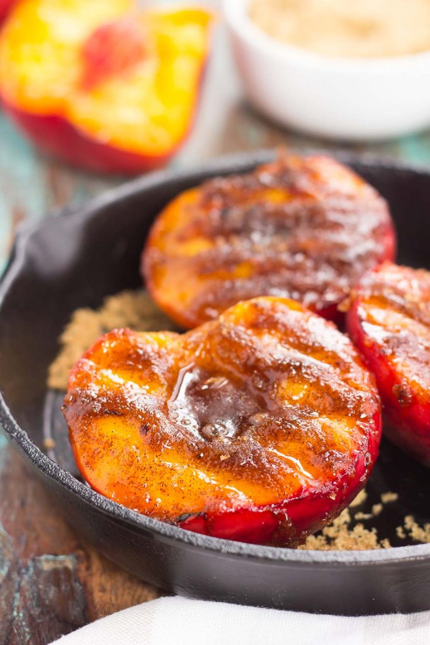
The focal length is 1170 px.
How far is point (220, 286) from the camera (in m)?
0.321
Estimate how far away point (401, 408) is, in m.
0.275
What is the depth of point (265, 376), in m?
0.275
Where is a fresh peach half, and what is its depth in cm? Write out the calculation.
Location: (228, 421)
Edge pixels: (65, 416), (380, 426)
Size in pixels = √((380 − 65)² + (426 − 416)²) = 315 px
Physical size ≈ 7.2 cm
Distance = focal length × physical size ÷ size in pixels = 1170 × 7.2 ÷ 315 = 26.7 cm
